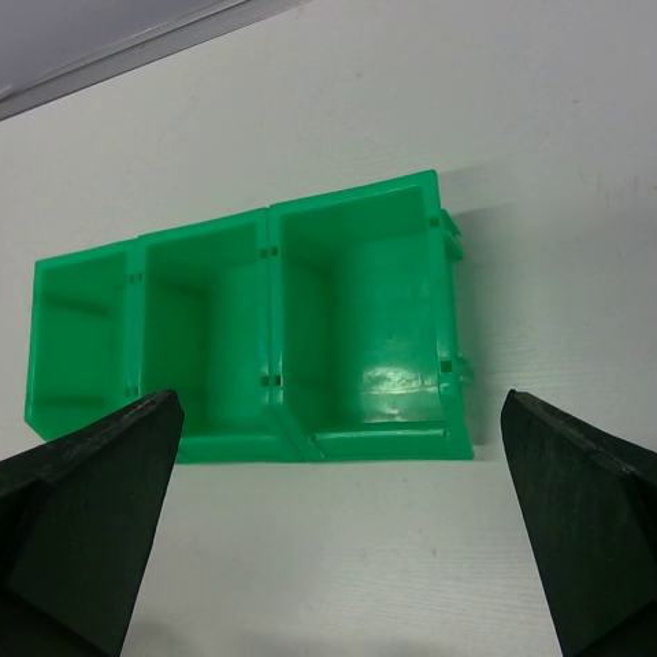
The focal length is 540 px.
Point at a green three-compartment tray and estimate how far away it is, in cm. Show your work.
Pixel: (356, 441)
Edges: (245, 213), (249, 462)
Size in the image = √((249 − 245)² + (462 − 213)²) = 249 px
True size ≈ 18.4 cm
Depth = focal length × true size / size in the image = 540 × 18.4 / 249 = 39.9 cm
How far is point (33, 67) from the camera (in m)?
0.635
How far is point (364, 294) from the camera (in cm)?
42.1
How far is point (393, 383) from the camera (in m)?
0.400
